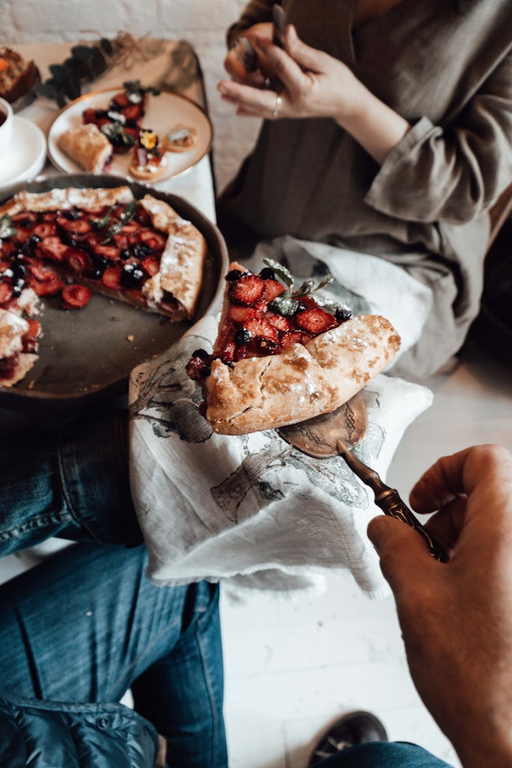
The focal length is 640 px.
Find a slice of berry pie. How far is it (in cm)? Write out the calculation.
Location: (285, 353)
Edges: (190, 376), (390, 325)
Apparent size = √((390 - 190)² + (376 - 325)²) = 206 px
Real size ≈ 17.1 cm
Depth = focal length × real size / apparent size = 640 × 17.1 / 206 = 53.1 cm
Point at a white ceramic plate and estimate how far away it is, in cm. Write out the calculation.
Location: (153, 120)
Edges: (48, 134), (211, 129)
Apparent size = √((211 - 48)² + (134 - 129)²) = 163 px
Real size ≈ 20.3 cm
Depth = focal length × real size / apparent size = 640 × 20.3 / 163 = 79.7 cm
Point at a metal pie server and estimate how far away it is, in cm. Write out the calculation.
Location: (341, 443)
Edges: (314, 417), (448, 558)
Apparent size = √((448 - 314)² + (558 - 417)²) = 195 px
Real size ≈ 15.6 cm
Depth = focal length × real size / apparent size = 640 × 15.6 / 195 = 51.2 cm
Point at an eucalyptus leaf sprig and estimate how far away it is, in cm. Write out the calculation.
Location: (78, 71)
Edges: (44, 96), (116, 41)
Apparent size = √((116 - 44)² + (96 - 41)²) = 91 px
Real size ≈ 11.8 cm
Depth = focal length × real size / apparent size = 640 × 11.8 / 91 = 83.0 cm
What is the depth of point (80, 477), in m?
0.584
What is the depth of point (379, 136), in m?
0.685
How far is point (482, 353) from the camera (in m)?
1.153
